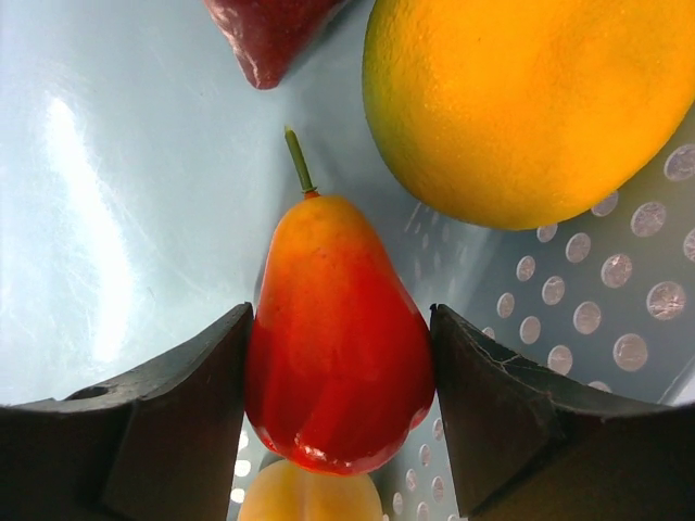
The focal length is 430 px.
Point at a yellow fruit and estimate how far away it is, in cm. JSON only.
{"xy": [513, 111], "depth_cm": 8.2}
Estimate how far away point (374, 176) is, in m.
0.146
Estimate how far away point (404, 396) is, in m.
0.113
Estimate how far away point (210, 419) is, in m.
0.097
